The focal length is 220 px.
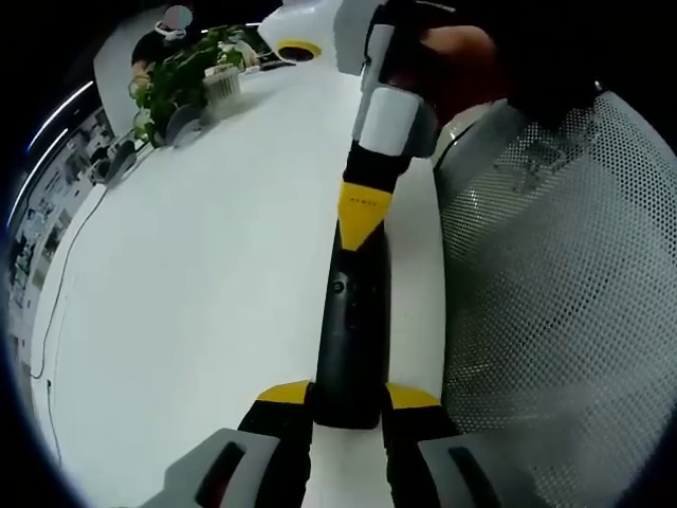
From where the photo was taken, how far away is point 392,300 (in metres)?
0.149

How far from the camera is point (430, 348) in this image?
13.2cm

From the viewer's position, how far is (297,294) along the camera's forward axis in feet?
0.497

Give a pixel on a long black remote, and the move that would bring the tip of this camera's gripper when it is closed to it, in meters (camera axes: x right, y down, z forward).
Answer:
[349, 328], offset (0.003, -0.018, 0.000)

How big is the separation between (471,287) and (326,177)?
17.2cm

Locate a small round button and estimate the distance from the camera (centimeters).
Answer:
[339, 284], 13.8 centimeters

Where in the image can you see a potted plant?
(180, 74)

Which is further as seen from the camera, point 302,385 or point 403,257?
point 403,257

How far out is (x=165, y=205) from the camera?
0.213 m

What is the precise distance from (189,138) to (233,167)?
0.270m

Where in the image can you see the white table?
(190, 275)

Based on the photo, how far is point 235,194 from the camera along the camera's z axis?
21.0 centimetres

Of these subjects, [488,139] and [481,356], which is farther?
[488,139]

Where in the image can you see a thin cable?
(55, 305)

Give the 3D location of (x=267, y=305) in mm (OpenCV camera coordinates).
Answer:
(-58, 24, 148)

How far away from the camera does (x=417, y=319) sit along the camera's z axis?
0.466ft

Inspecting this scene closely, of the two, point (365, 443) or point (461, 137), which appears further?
point (461, 137)

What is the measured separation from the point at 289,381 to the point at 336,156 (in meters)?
0.235

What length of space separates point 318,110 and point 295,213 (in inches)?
11.05

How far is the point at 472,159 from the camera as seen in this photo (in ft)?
0.544

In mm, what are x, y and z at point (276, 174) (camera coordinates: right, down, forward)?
(-81, -109, 223)

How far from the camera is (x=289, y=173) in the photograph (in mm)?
223
